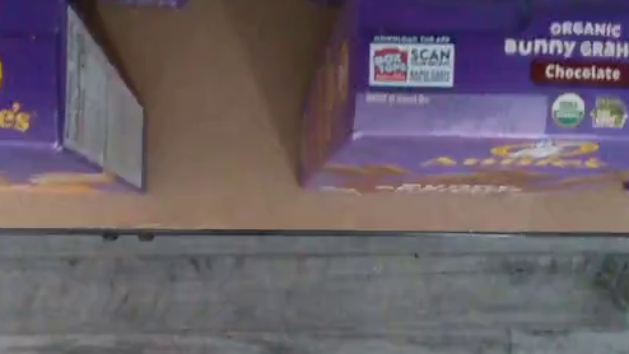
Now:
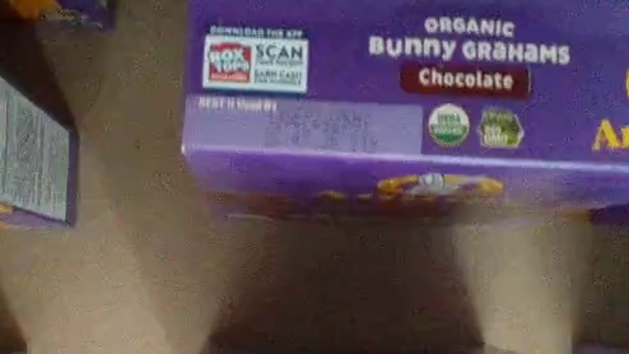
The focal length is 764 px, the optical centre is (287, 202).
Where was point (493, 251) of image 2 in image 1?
hidden
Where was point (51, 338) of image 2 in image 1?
[166, 103]
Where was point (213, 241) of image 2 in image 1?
[304, 22]
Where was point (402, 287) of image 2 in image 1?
hidden
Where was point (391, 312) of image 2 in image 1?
hidden
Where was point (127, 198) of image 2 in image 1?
out of view
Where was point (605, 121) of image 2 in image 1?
out of view
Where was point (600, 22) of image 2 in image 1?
out of view
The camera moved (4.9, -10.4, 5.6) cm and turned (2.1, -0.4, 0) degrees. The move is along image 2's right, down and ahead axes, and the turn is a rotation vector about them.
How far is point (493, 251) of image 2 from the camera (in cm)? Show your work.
Match in image 1: hidden, so can't triangulate
Estimated depth: about 38.4 cm
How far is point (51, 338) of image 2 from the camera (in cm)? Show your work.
Match in image 1: (166, 103)
Lens distortion: small
Corrected for the turn = (166, 103) rotated by (-2.1, 0.4, 0) degrees = (172, 131)
Shift in y = 131 - 338 = -207 px
Pixels from centre = 131 - 202 = -71 px
Depth = (focal length * move down - pixels from centre * move ahead) / shift = (764 * (-10.4) - (-71) * 5.6) / (-207) = (-7945.6 - (-397.6)) / (-207) = -7548 / (-207) = 36.5 cm
